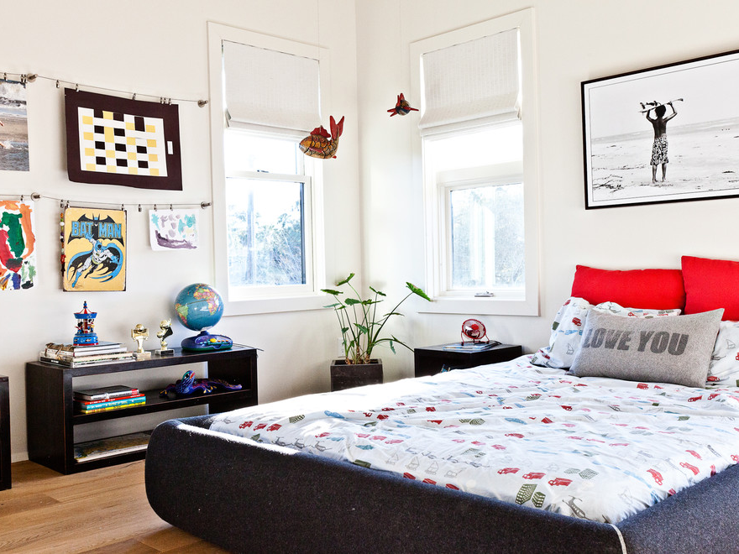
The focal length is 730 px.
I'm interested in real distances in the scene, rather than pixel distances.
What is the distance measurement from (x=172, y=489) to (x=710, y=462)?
1651 mm

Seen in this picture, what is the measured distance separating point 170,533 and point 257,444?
62 centimetres

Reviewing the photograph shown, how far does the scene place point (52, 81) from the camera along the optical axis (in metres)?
3.67

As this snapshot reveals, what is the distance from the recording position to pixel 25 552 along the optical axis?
2.39 metres

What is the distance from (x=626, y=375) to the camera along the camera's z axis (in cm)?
288

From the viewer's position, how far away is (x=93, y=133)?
3.77m

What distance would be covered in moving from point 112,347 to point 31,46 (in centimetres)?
154

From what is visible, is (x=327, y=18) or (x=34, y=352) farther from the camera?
(x=327, y=18)

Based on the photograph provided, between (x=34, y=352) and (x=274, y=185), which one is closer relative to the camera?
(x=34, y=352)

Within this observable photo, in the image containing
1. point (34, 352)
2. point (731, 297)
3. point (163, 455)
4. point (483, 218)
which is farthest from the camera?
point (483, 218)

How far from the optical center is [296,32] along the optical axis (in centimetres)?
465

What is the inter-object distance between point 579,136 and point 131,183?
2.39 meters

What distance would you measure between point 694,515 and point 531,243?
2596 millimetres

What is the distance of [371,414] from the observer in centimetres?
239

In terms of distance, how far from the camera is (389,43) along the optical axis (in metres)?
4.74

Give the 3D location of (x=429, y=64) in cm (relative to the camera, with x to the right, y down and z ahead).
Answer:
(37, -133, 451)

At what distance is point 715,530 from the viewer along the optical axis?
1537 mm

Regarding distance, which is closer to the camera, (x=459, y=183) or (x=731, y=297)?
(x=731, y=297)

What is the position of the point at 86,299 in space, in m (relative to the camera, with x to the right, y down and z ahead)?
(-1.45, 0.11, 3.75)

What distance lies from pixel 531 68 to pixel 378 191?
131 centimetres

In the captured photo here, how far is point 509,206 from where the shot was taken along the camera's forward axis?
167 inches

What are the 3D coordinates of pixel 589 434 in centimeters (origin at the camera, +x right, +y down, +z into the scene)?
(62, 45, 204)

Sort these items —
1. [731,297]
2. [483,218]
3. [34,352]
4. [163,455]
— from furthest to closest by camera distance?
[483,218], [34,352], [731,297], [163,455]
